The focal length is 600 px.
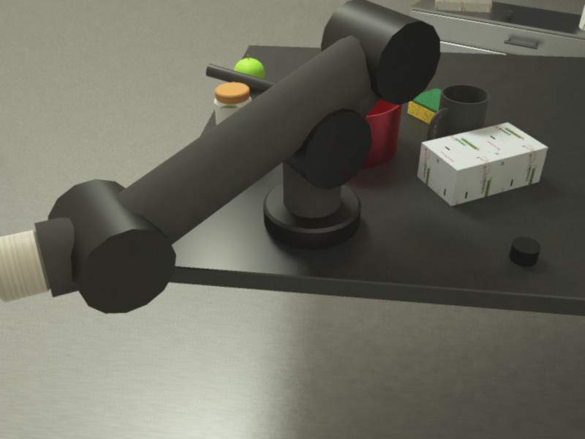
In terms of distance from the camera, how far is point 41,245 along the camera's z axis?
0.599 meters

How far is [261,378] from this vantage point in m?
1.447

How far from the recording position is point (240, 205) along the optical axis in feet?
2.943

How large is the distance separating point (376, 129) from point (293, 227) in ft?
0.814

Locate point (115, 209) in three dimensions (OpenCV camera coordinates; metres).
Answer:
(-0.185, -0.010, 0.624)

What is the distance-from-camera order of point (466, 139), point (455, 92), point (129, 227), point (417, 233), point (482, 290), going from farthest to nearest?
point (455, 92) → point (466, 139) → point (417, 233) → point (482, 290) → point (129, 227)

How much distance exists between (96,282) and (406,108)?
752mm

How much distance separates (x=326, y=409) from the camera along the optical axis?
4.508 feet

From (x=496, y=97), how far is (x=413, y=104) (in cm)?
20.1

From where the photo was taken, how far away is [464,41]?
86.82 inches

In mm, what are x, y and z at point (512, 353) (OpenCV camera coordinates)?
(553, 337, 1504)

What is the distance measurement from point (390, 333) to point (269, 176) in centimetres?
76.1

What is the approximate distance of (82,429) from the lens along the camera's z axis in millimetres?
1337

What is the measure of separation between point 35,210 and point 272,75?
3.752ft

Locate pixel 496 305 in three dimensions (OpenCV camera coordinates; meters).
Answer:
(0.256, 0.108, 0.751)

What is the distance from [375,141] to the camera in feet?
3.133

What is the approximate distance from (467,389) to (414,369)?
129 millimetres

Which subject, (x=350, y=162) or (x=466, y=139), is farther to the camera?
(x=466, y=139)

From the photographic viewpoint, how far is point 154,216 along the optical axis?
637 mm

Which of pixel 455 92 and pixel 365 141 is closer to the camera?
pixel 365 141

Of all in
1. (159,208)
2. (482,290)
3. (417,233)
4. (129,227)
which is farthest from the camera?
(417,233)

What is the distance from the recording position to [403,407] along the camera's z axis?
54.15 inches

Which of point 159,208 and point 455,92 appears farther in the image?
point 455,92
